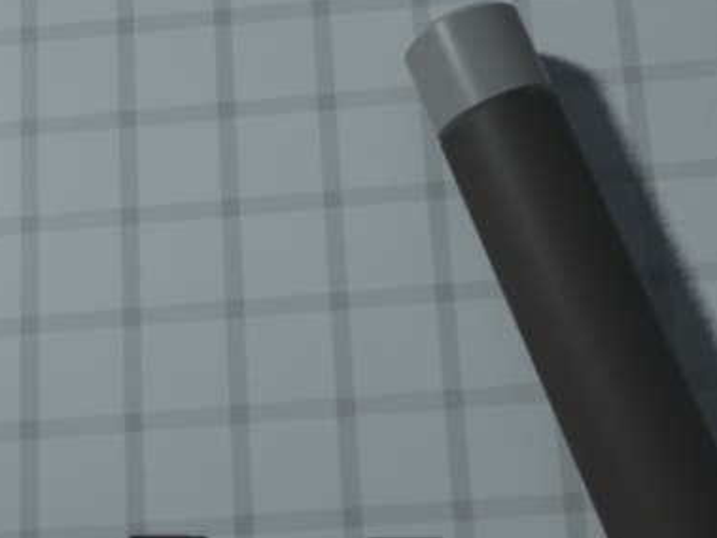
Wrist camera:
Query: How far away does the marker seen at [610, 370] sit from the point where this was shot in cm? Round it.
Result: 12 cm
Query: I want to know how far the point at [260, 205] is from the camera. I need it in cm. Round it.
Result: 14 cm
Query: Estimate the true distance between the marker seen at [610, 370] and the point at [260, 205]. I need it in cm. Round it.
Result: 5 cm
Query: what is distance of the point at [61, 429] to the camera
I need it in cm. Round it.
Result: 13 cm
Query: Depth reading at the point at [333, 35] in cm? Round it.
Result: 14 cm
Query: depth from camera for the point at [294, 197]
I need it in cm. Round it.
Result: 14 cm
